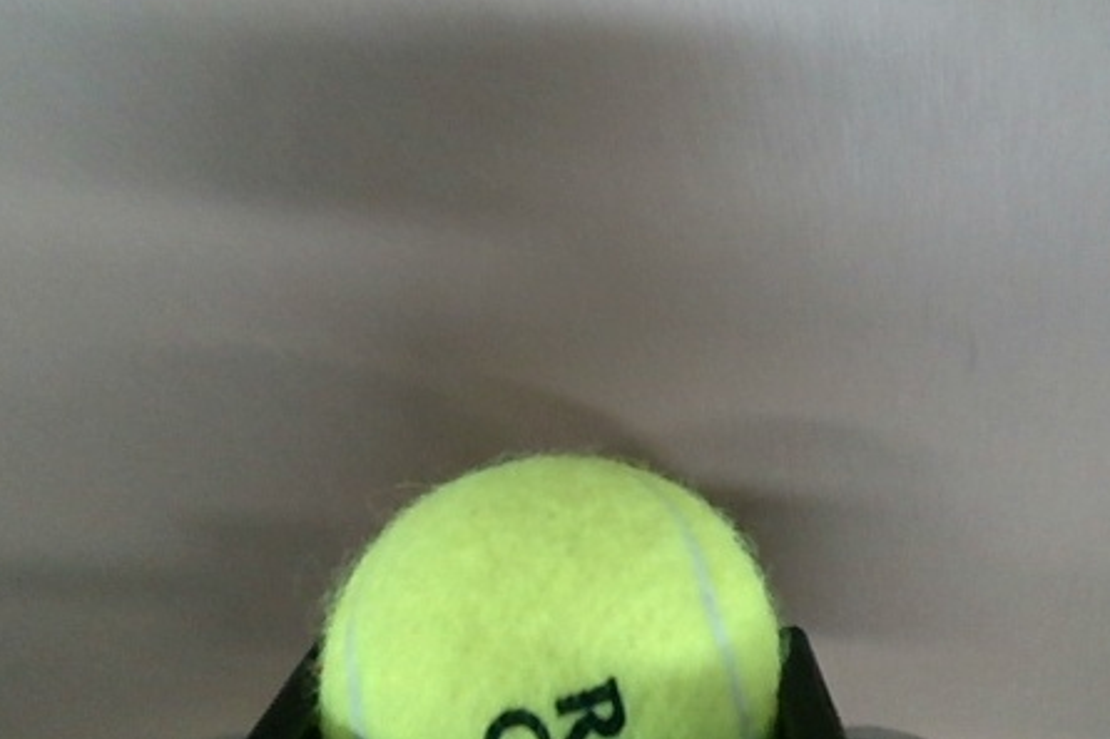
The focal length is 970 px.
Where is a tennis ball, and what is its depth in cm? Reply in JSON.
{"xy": [551, 653], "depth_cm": 12.1}
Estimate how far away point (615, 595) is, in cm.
12.5
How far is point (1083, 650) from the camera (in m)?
0.188
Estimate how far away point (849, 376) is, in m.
0.175
